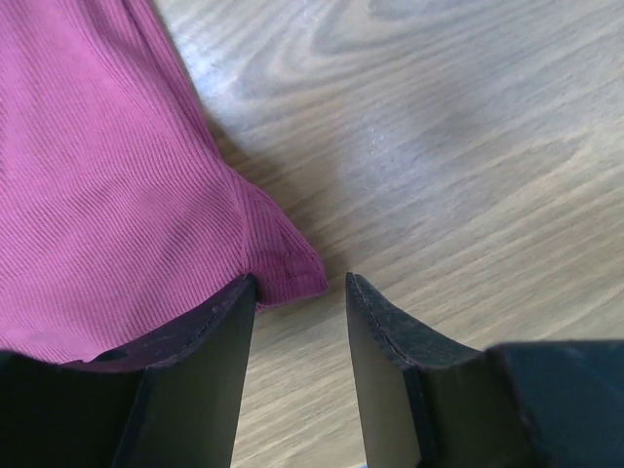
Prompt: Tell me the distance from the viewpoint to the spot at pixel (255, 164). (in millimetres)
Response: 137 millimetres.

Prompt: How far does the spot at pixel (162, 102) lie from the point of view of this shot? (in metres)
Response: 0.120 metres.

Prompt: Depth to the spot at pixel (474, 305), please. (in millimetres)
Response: 166 millimetres.

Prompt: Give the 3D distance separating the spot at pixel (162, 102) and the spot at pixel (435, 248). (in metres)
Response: 0.113 metres.

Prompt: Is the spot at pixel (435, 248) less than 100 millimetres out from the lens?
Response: No.

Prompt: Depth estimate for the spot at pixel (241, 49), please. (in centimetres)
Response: 12.3 centimetres.

